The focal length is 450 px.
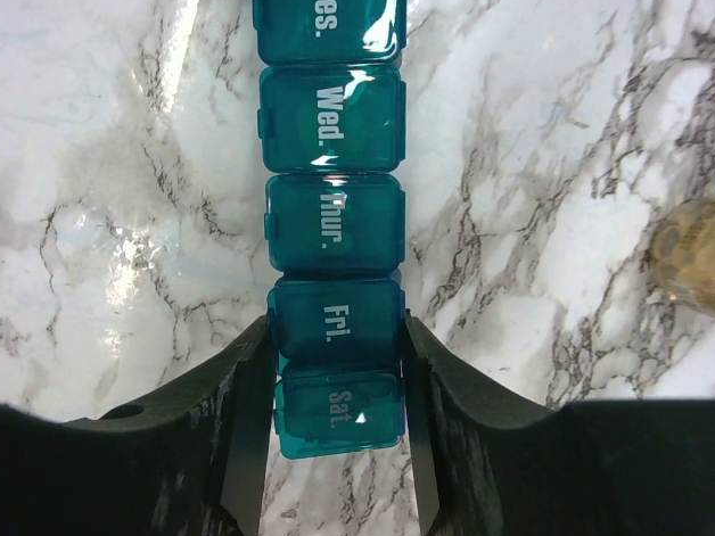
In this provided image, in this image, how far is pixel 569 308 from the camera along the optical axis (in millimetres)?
198

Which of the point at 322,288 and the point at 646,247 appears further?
the point at 646,247

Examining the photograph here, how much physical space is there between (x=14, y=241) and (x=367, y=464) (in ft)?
0.563

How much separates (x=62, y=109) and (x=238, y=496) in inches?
5.92

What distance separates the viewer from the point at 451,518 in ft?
0.246

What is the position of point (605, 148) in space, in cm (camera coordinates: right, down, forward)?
(10.4, -5.0, 18.5)

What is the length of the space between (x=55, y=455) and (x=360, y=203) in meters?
0.096

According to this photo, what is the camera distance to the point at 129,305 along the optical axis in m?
0.178

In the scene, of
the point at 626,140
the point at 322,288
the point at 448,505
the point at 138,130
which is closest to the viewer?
the point at 448,505

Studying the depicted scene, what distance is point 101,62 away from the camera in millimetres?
160

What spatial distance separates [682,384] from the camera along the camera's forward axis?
0.697ft

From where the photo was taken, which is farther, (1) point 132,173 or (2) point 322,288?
(1) point 132,173

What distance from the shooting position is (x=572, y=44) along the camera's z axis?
17.6cm

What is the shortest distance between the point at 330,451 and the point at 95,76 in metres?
0.155

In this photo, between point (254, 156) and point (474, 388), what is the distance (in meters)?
0.125

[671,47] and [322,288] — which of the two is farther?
[671,47]

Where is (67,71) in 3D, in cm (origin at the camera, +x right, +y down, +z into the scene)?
(-10.4, -7.1, 15.9)

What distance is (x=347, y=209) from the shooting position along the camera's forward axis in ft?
0.415

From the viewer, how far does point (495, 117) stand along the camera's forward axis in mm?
178

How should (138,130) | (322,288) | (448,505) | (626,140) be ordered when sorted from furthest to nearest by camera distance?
(626,140)
(138,130)
(322,288)
(448,505)

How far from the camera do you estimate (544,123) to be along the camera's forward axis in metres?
0.181

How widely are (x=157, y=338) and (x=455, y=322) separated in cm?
12.5

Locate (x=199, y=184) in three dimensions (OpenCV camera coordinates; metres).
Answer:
(-0.061, -0.032, 0.172)
